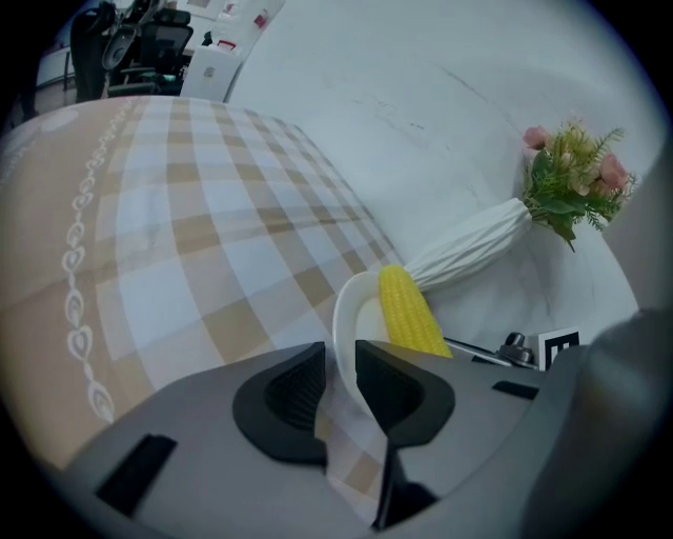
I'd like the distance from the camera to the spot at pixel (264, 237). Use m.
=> About 0.129 meters
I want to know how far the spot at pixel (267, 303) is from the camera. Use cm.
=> About 10.4 centimeters
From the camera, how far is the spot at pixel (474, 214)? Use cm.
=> About 20.5 centimeters
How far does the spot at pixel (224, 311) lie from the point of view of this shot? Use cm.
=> About 8.4 centimeters
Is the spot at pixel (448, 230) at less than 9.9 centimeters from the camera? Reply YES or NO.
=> NO
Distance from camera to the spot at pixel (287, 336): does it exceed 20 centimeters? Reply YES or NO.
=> NO
